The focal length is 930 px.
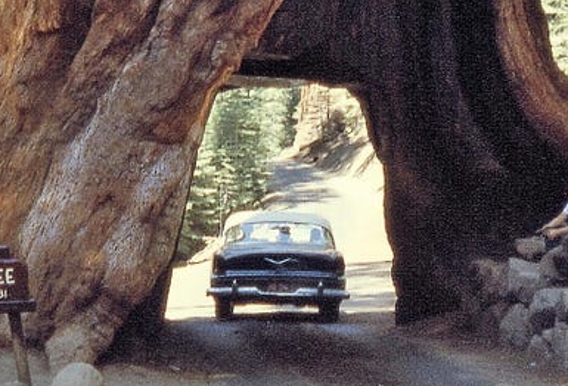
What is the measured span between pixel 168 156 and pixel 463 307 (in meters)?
5.55

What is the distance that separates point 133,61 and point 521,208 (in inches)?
273

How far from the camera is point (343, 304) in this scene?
819 inches

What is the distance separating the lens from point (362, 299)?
21.4 m

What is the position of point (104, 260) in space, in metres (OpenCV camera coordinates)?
(-1.94, 0.73, 9.86)

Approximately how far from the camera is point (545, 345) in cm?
1047

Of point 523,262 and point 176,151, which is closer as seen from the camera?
point 176,151

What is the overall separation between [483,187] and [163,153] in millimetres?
6164

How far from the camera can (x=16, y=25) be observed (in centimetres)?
1087

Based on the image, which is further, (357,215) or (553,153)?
(357,215)

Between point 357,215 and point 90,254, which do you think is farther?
point 357,215

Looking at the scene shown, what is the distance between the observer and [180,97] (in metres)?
10.3

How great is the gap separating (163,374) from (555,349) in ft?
13.8

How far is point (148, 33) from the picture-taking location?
34.2 feet

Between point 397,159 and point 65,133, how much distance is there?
6666mm

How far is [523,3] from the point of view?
14279 mm

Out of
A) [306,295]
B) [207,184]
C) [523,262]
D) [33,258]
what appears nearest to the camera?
[33,258]

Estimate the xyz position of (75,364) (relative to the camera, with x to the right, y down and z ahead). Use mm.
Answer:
(-1755, 1453, 7699)

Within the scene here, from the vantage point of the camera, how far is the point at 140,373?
978 cm

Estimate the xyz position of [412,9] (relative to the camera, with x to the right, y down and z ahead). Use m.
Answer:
(2.05, -2.96, 15.22)

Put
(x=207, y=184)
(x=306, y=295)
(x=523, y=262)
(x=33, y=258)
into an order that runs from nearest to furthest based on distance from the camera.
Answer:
(x=33, y=258) → (x=523, y=262) → (x=306, y=295) → (x=207, y=184)

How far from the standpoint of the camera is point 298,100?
72800 millimetres

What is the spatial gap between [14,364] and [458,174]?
8170 mm
